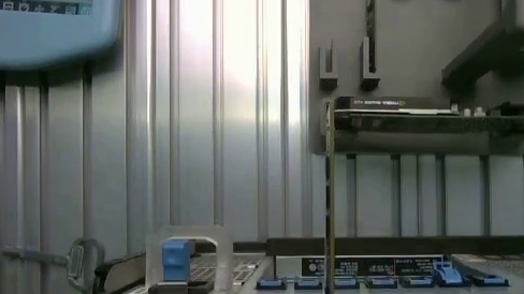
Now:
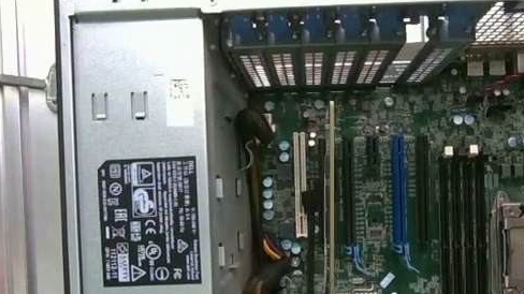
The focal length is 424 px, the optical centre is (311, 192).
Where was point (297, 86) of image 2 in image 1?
hidden
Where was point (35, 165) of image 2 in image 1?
out of view
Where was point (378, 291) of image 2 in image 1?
out of view
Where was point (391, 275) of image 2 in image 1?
out of view
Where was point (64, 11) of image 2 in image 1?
out of view
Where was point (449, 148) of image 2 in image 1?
out of view
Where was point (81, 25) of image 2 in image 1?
out of view
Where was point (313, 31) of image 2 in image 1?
out of view
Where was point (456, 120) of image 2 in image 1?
out of view
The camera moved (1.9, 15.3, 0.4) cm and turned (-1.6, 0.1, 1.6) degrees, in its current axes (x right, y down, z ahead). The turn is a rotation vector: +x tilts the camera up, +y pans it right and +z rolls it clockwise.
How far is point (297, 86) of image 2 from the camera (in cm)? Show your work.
Same point in image 1: hidden, so can't triangulate
Estimated depth ≈ 34.6 cm
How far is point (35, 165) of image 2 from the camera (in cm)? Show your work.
Same point in image 1: out of view, so can't triangulate
Estimated depth ≈ 37.2 cm
